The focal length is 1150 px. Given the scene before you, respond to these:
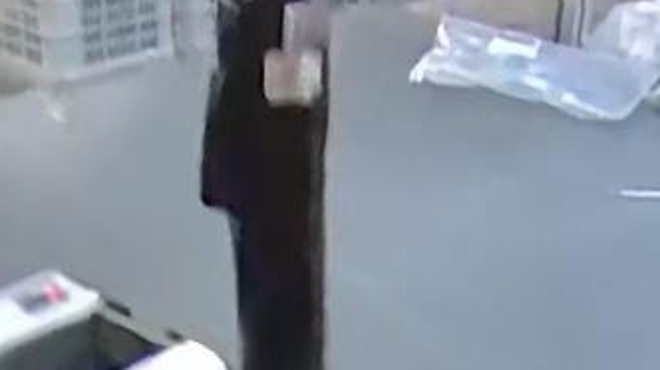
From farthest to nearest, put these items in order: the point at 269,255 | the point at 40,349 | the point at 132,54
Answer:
the point at 132,54, the point at 40,349, the point at 269,255

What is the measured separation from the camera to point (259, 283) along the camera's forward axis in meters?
0.440

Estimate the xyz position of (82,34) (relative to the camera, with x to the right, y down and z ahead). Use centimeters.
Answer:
(-46.0, -27.9, 218.7)

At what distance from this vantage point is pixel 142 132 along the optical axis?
1.012m

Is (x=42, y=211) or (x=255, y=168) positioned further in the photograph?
(x=42, y=211)

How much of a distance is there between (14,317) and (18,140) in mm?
649

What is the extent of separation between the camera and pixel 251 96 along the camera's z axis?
394 millimetres

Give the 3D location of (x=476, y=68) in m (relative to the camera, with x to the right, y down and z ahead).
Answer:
(0.142, -0.113, 1.113)

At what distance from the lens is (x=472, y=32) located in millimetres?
1137

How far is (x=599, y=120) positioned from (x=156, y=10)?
1341 mm

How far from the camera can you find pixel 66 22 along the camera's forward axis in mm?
2159

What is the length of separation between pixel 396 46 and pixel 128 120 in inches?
10.01

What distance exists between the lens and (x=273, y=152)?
408mm

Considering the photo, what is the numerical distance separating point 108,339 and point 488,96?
0.640m

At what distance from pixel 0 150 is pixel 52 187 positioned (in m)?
0.103

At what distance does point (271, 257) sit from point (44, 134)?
73.5 cm

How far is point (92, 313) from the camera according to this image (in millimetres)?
516

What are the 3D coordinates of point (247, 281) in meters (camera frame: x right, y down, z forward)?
(-0.031, 0.037, 0.440)

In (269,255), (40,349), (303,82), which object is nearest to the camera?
(303,82)

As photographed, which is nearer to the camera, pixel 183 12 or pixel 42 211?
pixel 42 211

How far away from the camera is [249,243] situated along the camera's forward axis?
433mm

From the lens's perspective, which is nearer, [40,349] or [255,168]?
[255,168]

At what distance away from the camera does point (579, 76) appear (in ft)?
3.764
